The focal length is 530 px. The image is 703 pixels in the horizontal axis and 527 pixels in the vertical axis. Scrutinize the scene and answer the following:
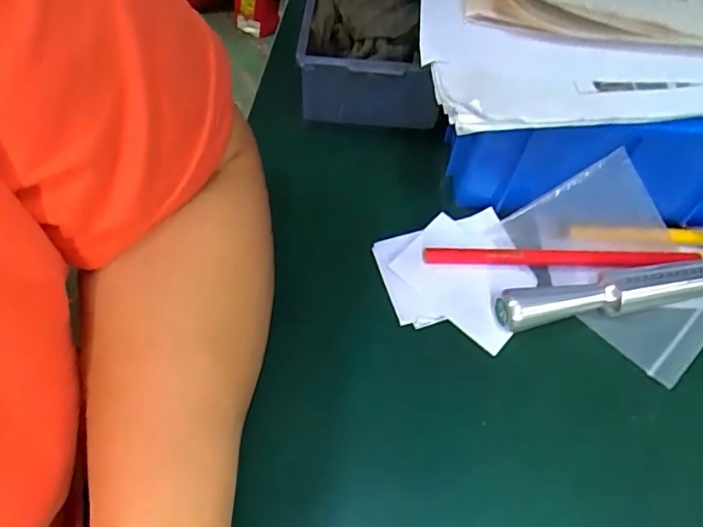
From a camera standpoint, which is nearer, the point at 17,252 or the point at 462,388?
the point at 17,252

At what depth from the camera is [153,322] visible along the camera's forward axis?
206 mm

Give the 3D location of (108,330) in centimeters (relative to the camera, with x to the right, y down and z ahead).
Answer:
(-9.7, 2.6, 20.7)

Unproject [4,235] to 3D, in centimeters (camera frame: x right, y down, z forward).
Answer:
(-10.0, -0.8, 14.9)

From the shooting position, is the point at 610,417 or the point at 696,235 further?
the point at 696,235

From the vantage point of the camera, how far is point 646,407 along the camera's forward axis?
0.268 metres

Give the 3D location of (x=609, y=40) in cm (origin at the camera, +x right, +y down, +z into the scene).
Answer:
(12.5, -10.9, 26.2)

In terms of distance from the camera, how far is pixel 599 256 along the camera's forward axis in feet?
0.999

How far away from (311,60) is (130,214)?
6.82 inches

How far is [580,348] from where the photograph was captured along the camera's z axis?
0.280 metres

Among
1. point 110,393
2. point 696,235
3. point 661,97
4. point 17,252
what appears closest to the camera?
point 17,252

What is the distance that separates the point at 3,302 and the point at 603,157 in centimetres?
27.1

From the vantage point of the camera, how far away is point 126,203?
0.185m

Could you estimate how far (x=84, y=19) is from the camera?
149 mm

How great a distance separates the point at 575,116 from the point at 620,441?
0.156 m

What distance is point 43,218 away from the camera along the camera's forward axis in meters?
0.166

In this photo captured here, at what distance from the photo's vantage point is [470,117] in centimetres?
23.8

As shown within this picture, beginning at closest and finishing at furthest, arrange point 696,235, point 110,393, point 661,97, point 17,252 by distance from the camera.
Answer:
point 17,252
point 110,393
point 661,97
point 696,235

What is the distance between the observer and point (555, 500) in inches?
9.73

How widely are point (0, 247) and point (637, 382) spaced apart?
28.4cm

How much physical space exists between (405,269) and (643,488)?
153 millimetres

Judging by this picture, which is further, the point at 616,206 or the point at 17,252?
the point at 616,206

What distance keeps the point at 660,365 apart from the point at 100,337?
26.9 cm
